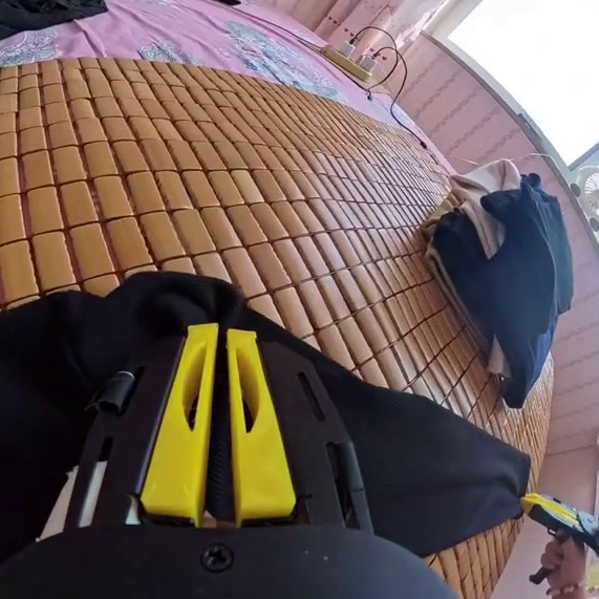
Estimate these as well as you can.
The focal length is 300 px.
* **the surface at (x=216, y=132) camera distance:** 29.4 centimeters
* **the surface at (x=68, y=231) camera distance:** 15.6 centimeters
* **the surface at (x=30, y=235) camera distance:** 13.7 centimeters
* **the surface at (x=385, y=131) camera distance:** 71.0 centimeters
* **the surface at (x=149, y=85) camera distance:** 28.4 centimeters
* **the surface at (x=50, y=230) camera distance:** 14.7 centimeters
